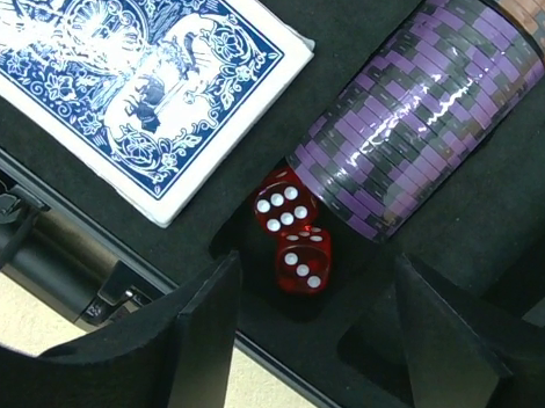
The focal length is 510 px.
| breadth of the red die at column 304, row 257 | 1.7 cm |
